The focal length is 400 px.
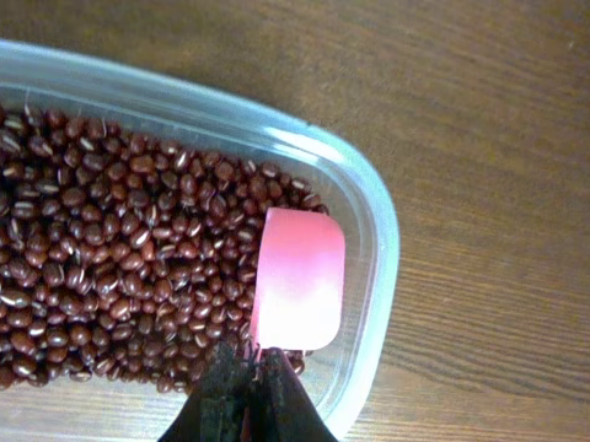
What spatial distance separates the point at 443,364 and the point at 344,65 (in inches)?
6.95

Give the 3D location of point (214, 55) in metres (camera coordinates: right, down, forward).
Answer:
(-0.038, -0.078, 0.185)

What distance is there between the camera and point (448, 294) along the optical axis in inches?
9.39

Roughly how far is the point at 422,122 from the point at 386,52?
0.042 m

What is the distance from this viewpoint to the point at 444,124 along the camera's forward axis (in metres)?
0.231

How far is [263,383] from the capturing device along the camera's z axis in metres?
0.077

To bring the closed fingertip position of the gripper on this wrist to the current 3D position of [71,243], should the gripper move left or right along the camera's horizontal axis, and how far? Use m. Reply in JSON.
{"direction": "left", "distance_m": 0.064}

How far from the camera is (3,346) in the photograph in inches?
4.70

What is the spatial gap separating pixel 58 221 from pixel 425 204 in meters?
0.184

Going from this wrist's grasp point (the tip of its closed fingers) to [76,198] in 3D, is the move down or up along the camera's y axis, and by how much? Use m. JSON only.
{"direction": "up", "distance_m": 0.042}

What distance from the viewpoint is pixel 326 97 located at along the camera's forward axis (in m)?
0.205

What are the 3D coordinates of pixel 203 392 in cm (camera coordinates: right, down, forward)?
(-1.6, 3.0, 6.8)

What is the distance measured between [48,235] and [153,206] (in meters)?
0.035

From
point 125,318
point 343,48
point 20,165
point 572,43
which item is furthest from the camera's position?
point 572,43

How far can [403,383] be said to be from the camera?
0.231 m

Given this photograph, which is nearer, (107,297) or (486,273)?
(107,297)

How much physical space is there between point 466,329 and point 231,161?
0.181 metres

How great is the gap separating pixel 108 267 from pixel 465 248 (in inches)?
7.69

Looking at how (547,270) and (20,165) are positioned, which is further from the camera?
(547,270)

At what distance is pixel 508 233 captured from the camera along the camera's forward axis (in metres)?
0.252

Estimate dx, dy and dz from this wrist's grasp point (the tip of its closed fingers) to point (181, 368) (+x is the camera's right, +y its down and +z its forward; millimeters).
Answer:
(-34, 22, 55)

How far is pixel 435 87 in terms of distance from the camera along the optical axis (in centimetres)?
22.8

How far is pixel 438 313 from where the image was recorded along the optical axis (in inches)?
9.32

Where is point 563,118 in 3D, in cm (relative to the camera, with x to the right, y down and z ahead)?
(16.5, -6.3, 26.1)

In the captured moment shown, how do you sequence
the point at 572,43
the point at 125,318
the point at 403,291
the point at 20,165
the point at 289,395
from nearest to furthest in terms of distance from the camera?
the point at 289,395
the point at 20,165
the point at 125,318
the point at 403,291
the point at 572,43

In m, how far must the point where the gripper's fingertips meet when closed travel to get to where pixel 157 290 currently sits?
0.059

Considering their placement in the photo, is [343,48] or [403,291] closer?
[343,48]
